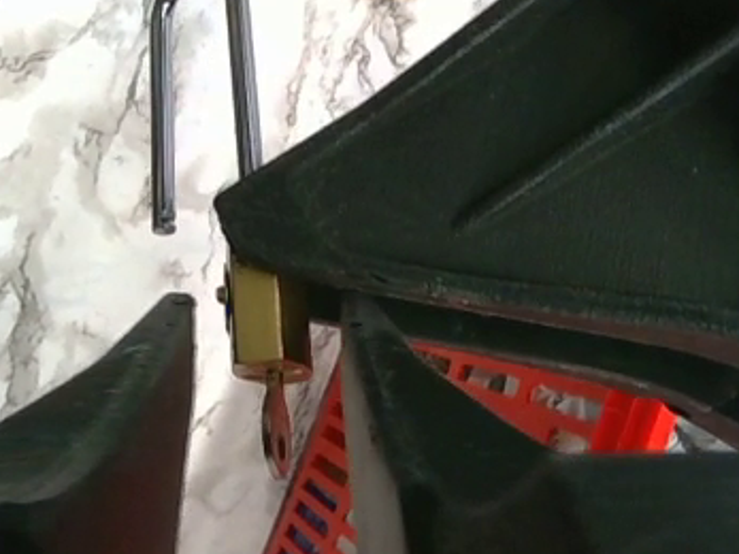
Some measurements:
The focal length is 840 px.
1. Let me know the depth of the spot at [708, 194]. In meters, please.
0.119 meters
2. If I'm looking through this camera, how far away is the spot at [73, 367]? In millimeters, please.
432 millimeters
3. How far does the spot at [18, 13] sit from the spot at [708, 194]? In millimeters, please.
361 millimeters
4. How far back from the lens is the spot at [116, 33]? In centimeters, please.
41.1 centimeters
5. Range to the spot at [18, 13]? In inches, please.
15.1 inches
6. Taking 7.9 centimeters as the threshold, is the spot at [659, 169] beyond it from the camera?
yep
